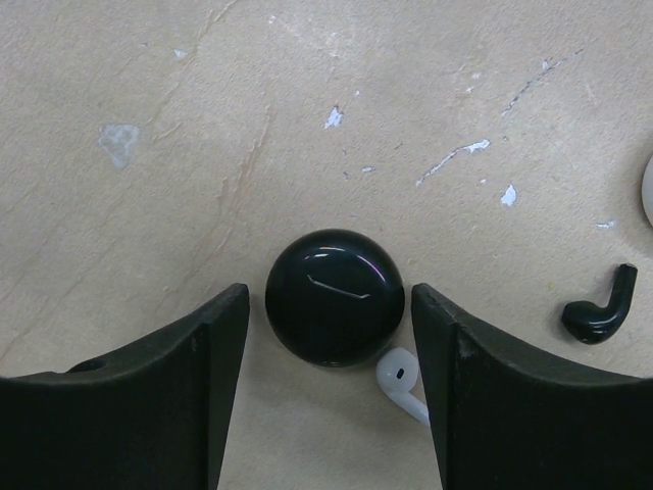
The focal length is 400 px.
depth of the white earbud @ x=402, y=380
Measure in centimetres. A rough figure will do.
Roughly 15 centimetres

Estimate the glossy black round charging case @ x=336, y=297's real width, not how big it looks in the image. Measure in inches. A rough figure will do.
Roughly 2 inches

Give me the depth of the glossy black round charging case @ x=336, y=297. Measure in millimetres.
Roughly 134 millimetres

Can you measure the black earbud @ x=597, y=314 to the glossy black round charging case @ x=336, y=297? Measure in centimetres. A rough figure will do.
Roughly 9 centimetres

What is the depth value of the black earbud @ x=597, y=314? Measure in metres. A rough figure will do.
Roughly 0.14 metres

